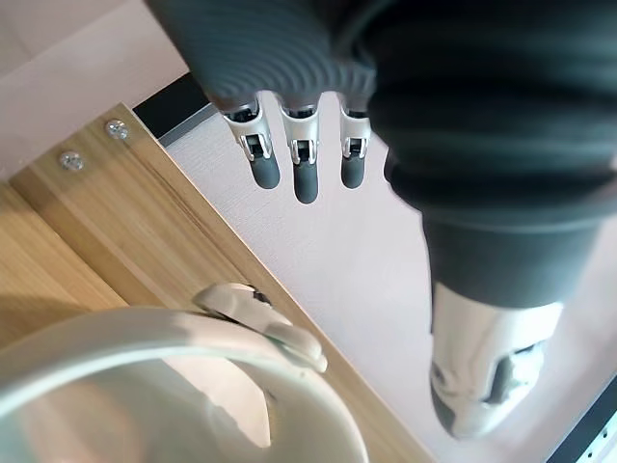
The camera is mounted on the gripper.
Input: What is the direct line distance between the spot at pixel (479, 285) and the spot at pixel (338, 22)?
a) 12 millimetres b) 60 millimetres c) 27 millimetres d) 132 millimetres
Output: b) 60 millimetres
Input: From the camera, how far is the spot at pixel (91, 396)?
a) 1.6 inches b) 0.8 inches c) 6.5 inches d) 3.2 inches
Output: d) 3.2 inches
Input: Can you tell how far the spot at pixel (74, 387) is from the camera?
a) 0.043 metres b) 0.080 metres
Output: b) 0.080 metres
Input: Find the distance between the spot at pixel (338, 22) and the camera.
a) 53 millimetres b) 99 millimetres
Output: a) 53 millimetres
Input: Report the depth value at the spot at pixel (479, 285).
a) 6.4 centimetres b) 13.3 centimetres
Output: a) 6.4 centimetres
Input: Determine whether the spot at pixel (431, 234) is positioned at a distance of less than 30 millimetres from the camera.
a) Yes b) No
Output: b) No
